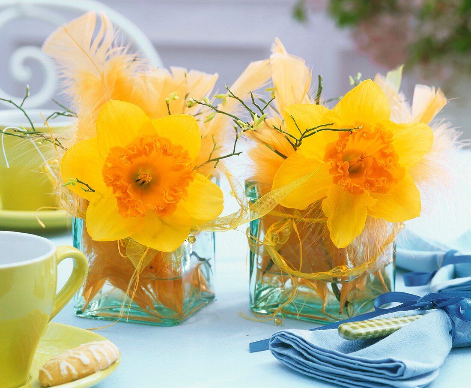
Width of the feather plume near <81, 45> please. Report lengths in cm. Best guess: 4.3cm.
Can you tell how far the yellow cup handle near <72, 278> is from the camera (cm)? Roughly 51.2cm from the viewpoint.
Measure the width of the yellow petal near <345, 214> from the image. Report lengths in cm. I'd estimate 2.5cm.
How long is it, the yellow cup handle near <72, 278> (cm)? It's about 4.0cm long.
From end to end, how long is the clear glass vase near <308, 290> (cm)? 9.1cm or so.
